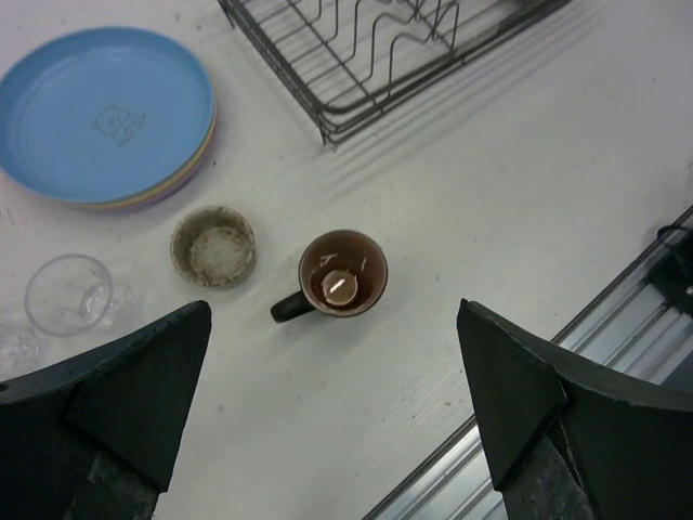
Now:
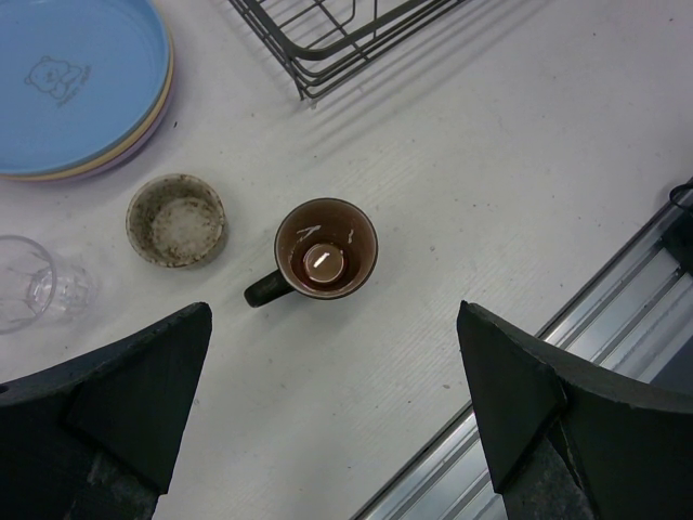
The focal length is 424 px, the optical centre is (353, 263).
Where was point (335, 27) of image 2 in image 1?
[355, 84]
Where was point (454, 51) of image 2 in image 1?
[459, 105]
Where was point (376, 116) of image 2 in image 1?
[389, 160]
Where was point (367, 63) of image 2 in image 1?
[382, 115]
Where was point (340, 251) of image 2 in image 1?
[354, 277]
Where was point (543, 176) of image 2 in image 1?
[538, 215]
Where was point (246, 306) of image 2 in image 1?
[270, 322]
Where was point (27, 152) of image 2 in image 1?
[91, 184]
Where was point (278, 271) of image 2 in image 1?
[301, 291]
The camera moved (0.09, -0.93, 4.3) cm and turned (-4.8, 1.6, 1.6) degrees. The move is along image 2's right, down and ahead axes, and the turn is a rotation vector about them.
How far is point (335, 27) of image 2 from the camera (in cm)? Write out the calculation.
Match in image 1: (355, 84)
Lens distortion: small
With the camera's turn undone = (355, 84) rotated by (4.8, -1.6, -1.6) degrees = (337, 41)
Disparity in y = 41 - 27 = 14 px
Pixels from centre = 41 - 263 = -222 px
Depth = (focal length * move down - pixels from centre * move ahead) / disparity = (424 * (-0.93) - (-222) * 4.3) / 14 = (-394.32 - (-954.6)) / 14 = 560.28 / 14 = 40.0 cm
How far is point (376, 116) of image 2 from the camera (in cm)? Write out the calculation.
Match in image 1: (389, 160)
Lens distortion: small
With the camera's turn undone = (389, 160) rotated by (4.8, -1.6, -1.6) degrees = (374, 121)
Disparity in y = 121 - 116 = 5 px, too small to triangulate
Depth by eye ~ 38.3 cm
